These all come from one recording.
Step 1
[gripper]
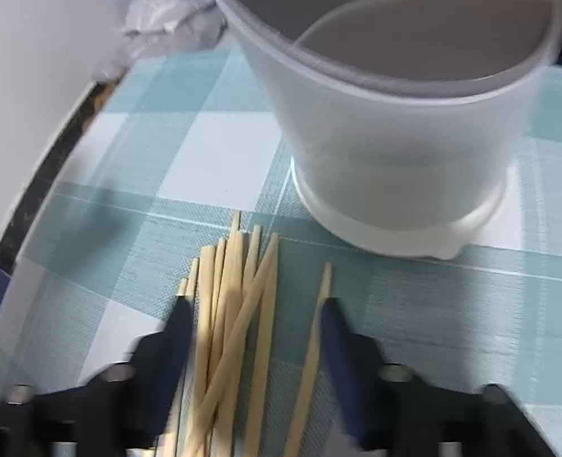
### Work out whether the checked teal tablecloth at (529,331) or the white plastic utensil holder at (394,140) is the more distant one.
The checked teal tablecloth is deeper.

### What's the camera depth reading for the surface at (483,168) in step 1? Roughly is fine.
The surface at (483,168) in step 1 sits about 8 centimeters away.

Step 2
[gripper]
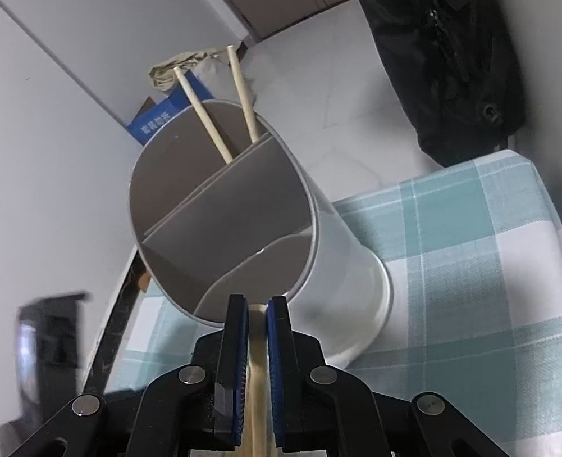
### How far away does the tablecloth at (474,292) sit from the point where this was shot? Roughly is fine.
21 centimeters or so.

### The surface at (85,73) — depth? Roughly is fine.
Approximately 118 centimeters.

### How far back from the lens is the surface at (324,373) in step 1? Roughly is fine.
It's 12 centimeters away.

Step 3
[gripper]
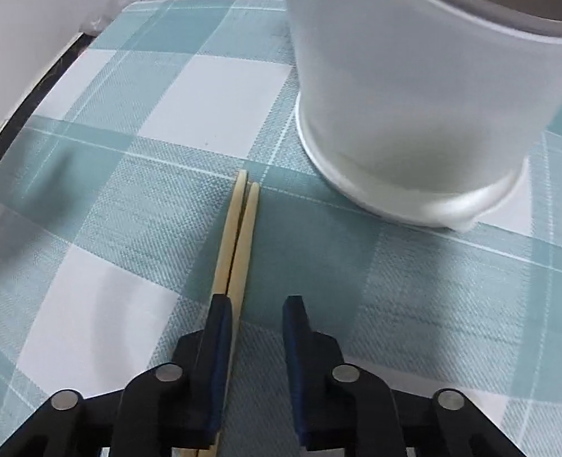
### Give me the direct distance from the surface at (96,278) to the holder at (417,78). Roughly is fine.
It comes to 15 centimeters.

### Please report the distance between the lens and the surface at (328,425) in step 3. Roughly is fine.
Roughly 7 centimeters.

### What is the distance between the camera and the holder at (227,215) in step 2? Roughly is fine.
About 21 centimeters from the camera.

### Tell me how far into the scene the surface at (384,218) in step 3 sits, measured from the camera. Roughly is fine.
It's about 14 centimeters away.

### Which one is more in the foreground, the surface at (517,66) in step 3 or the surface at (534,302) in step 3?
The surface at (517,66) in step 3, I think.

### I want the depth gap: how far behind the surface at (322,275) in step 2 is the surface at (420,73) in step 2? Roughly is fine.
Around 15 centimeters, I think.

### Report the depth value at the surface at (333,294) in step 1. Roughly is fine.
That's 13 centimeters.

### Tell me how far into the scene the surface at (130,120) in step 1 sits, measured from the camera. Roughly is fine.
20 centimeters from the camera.

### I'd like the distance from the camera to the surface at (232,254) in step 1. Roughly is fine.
Depth: 14 centimeters.

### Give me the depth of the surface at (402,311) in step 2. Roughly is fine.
Roughly 24 centimeters.

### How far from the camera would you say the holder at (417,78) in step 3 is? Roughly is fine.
Somewhere near 7 centimeters.

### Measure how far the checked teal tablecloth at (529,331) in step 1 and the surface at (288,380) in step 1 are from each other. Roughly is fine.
They're about 9 centimeters apart.

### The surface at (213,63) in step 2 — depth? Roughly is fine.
Depth: 139 centimeters.

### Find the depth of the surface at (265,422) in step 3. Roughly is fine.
It's 12 centimeters away.

